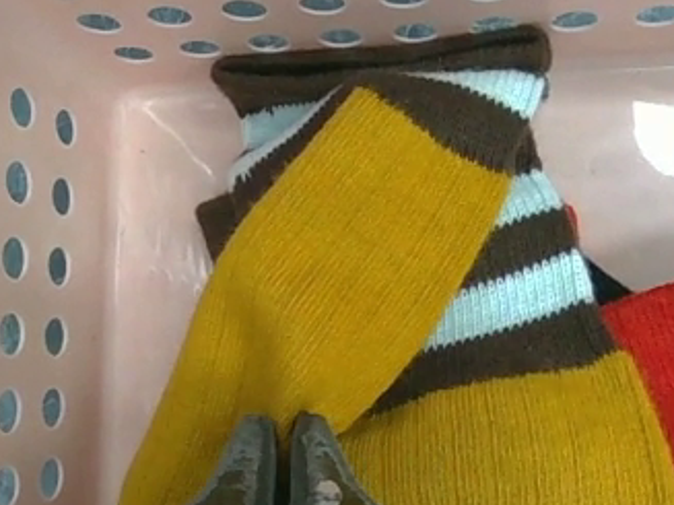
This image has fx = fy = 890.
<question>Quick one: depth of pixel (x=345, y=5)?</question>
<answer>16.4 centimetres.</answer>
<question>How far does the camera sit from pixel (x=250, y=413)?</question>
<answer>14.6 centimetres.</answer>
<question>How far does the camera sit from pixel (x=283, y=324)?</question>
<answer>14.7 centimetres.</answer>
<question>What's the depth of pixel (x=54, y=491) in this frame?</question>
<answer>18.3 centimetres.</answer>
<question>How far back from the lens is pixel (x=611, y=392)?</question>
<answer>14.5 centimetres.</answer>
